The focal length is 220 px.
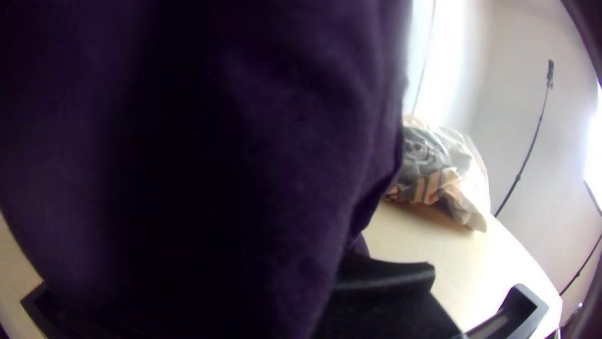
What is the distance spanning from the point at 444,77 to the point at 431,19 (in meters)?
0.323

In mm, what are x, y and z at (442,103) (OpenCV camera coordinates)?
(822, -366, 875)

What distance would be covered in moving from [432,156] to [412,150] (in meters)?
0.039

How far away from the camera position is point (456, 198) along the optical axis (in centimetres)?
25.2

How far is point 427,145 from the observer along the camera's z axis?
0.320 metres

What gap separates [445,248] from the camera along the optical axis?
0.248 meters

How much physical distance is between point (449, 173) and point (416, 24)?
2.193ft

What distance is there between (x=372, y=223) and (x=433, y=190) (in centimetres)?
11.2

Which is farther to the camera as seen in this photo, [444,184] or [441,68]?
[441,68]

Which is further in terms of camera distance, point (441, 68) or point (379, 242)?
point (441, 68)

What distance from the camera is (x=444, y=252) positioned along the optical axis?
24.1 centimetres

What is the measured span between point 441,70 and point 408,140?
2.548 feet

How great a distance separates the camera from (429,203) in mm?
281

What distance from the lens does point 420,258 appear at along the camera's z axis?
23.5 centimetres

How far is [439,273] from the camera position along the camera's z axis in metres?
0.211

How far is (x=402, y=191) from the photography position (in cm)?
31.3

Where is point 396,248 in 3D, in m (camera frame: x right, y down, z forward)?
(0.148, 0.100, 0.250)

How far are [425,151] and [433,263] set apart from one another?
189mm

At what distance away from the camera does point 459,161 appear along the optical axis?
0.299m

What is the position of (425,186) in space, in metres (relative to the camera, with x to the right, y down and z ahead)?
(0.215, 0.019, 0.284)
